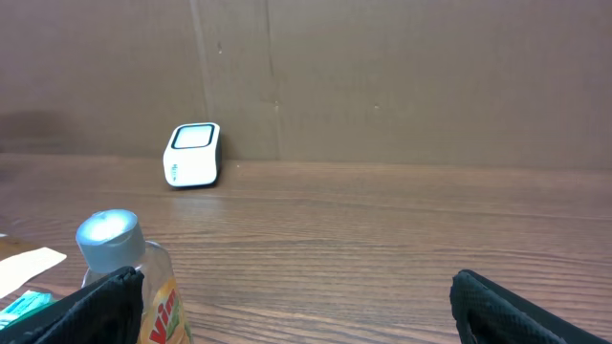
The gripper-frame move from the fingertips to the green packet is 27.6 centimetres to the left, 17.9 centimetres down and 15.5 centimetres forward.
The distance from the fingertips to the bottle is 12.5 centimetres.
